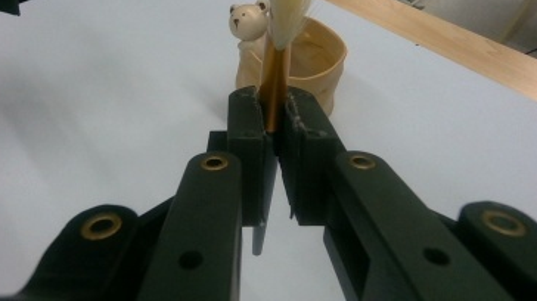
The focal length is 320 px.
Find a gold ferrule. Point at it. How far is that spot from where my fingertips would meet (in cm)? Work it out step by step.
Where the fingertips would meet: at (271, 142), depth ≈ 11.2 cm
Gold ferrule: at (275, 64), depth ≈ 9.5 cm
Forward = object depth - fingertip depth = 9.5 - 11.2 = -1.7 cm
Right of the fingertips ≈ 0.0 cm
Down from the fingertips ≈ -2.4 cm
Distance = sqrt(forward^2 + right^2 + down^2) = sqrt((-1.7)^2 + 0.0^2 + (-2.4)^2) = 2.9 cm
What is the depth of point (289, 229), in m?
0.225
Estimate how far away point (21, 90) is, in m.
0.321
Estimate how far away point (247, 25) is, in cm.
21.6
